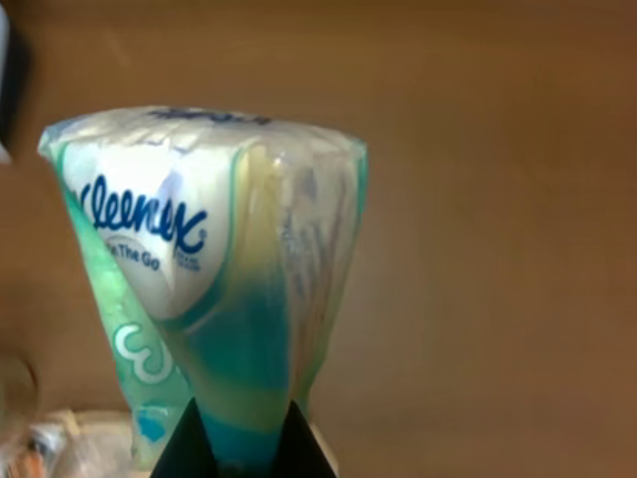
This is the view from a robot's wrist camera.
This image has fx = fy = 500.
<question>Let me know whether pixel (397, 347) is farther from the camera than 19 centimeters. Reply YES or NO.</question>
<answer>YES</answer>
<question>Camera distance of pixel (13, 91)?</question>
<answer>From the lens, pixel (13, 91) is about 44.1 centimeters away.</answer>
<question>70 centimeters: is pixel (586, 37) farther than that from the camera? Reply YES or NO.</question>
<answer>NO</answer>
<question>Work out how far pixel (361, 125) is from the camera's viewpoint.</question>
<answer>The distance between the lens and pixel (361, 125) is 46.4 centimeters.</answer>
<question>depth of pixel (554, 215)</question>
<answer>In this image, the depth of pixel (554, 215) is roughly 46.0 centimeters.</answer>
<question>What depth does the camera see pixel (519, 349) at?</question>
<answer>Pixel (519, 349) is at a depth of 43.1 centimeters.</answer>
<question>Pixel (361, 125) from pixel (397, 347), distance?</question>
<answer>The actual distance between pixel (361, 125) and pixel (397, 347) is close to 19.9 centimeters.</answer>
